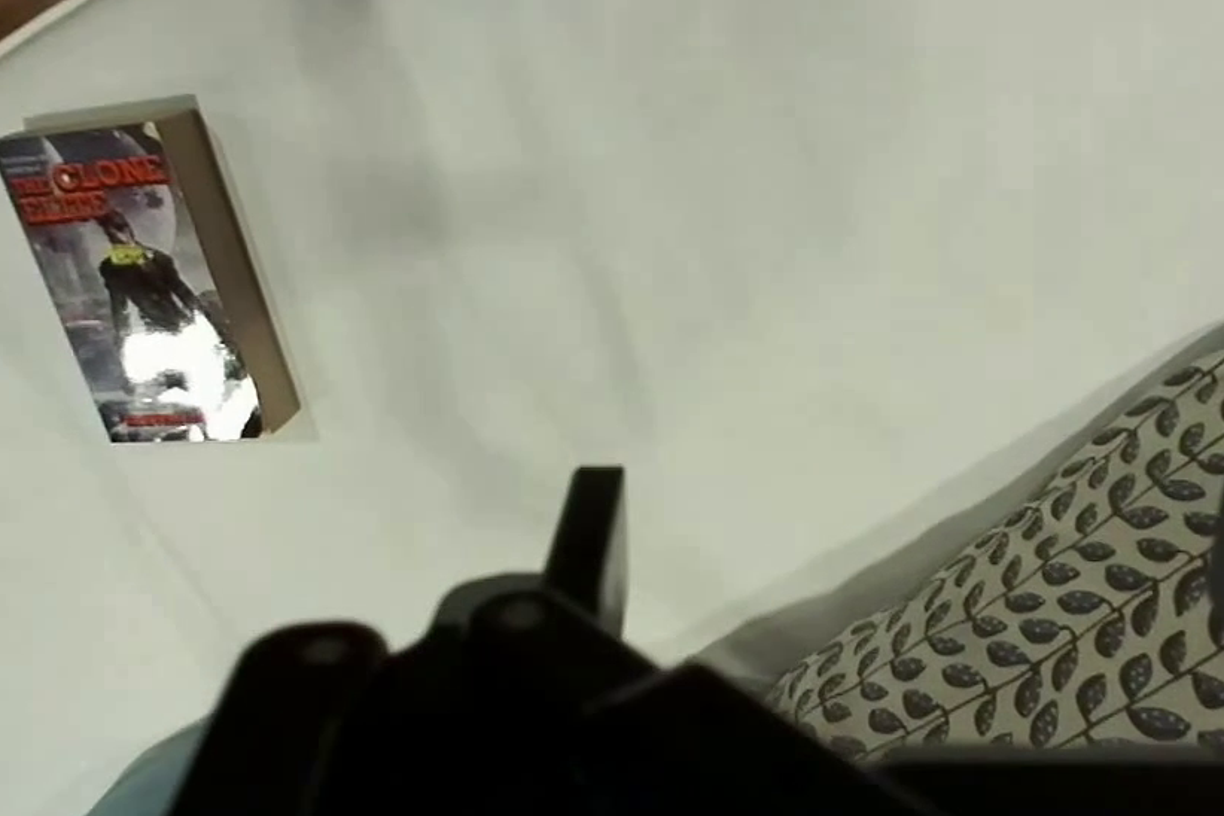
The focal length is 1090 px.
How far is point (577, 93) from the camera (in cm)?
51.8
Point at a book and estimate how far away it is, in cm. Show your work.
Pixel: (107, 170)
Edges: (89, 114), (202, 440)
Apparent size = sqrt((202 - 89)**2 + (440 - 114)**2) = 345 px
Physical size ~ 17.5 cm
Distance = focal length * physical size / apparent size = 1090 * 17.5 / 345 = 55.3 cm
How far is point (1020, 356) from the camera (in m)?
0.54
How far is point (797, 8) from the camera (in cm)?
48.5
